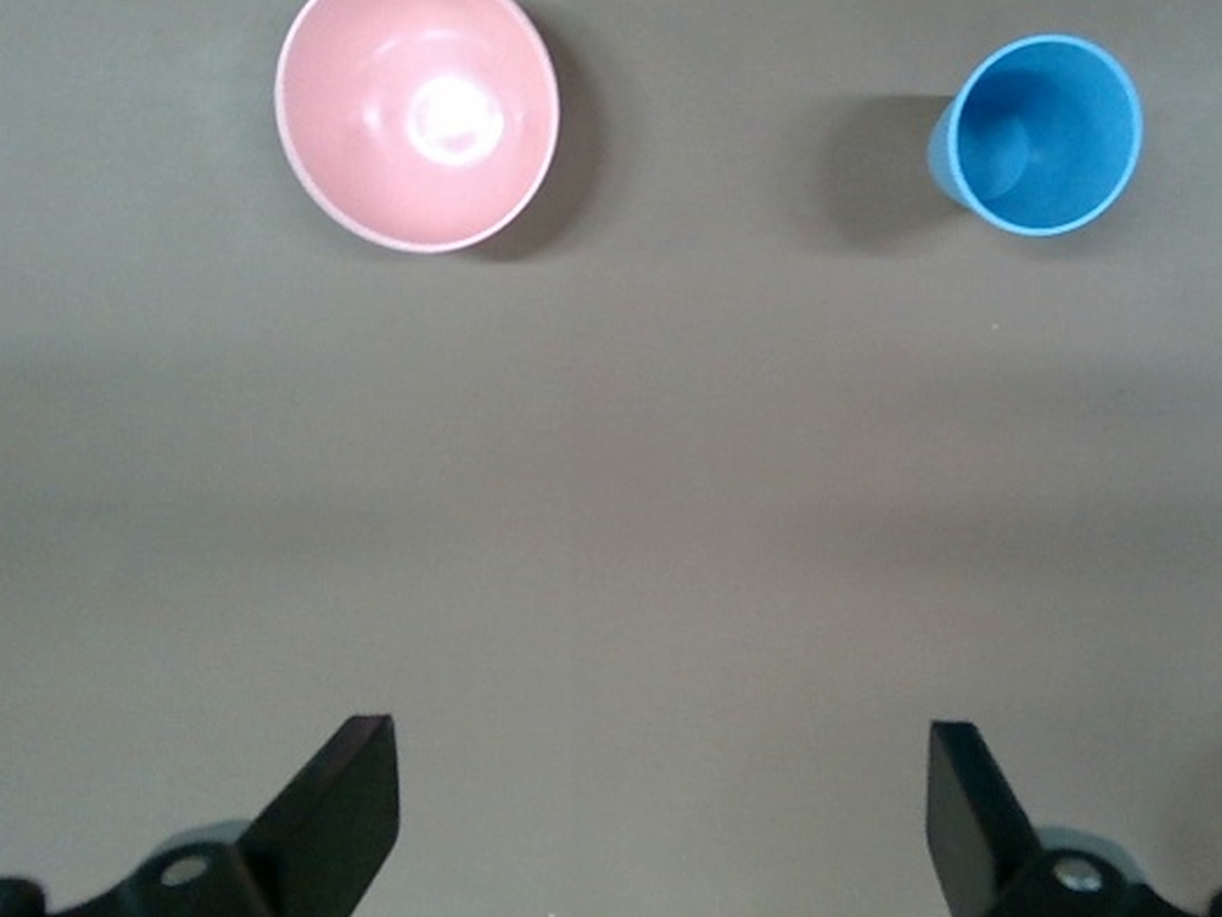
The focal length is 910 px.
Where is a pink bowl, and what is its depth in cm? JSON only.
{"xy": [416, 94], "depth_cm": 47.4}
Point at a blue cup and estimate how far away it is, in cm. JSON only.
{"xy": [1034, 150], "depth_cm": 48.0}
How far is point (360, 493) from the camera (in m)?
0.533
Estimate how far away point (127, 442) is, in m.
0.525
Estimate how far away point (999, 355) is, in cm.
51.7
